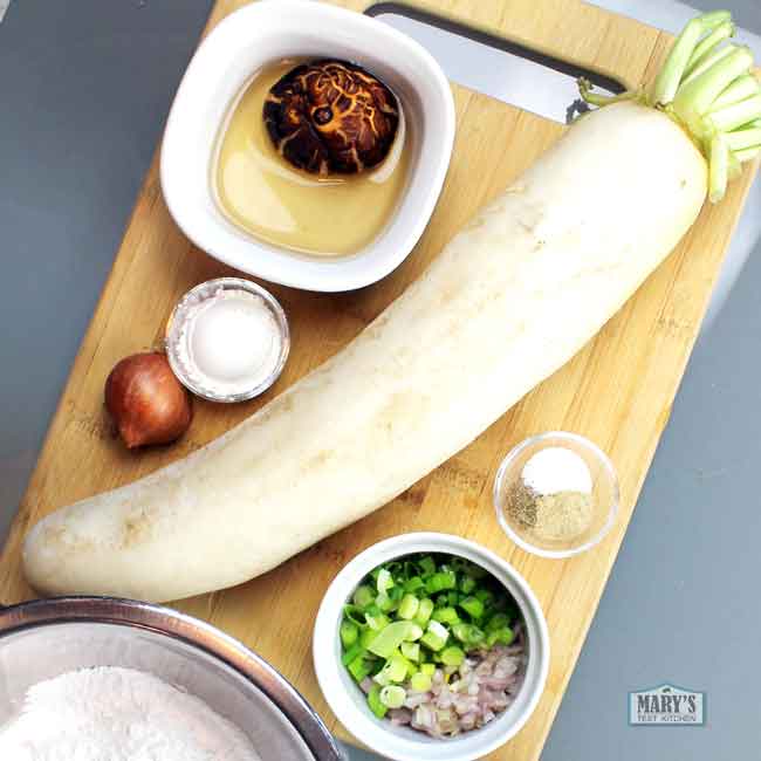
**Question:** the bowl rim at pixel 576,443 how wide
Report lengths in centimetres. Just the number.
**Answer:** 5.8

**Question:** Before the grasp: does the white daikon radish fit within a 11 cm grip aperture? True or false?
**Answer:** true

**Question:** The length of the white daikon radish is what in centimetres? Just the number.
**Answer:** 37.3

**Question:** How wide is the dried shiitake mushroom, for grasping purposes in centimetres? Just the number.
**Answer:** 6.0

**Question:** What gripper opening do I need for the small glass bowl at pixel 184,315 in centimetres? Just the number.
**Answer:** 5.7

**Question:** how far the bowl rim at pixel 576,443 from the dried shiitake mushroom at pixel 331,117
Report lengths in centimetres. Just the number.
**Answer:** 18.2

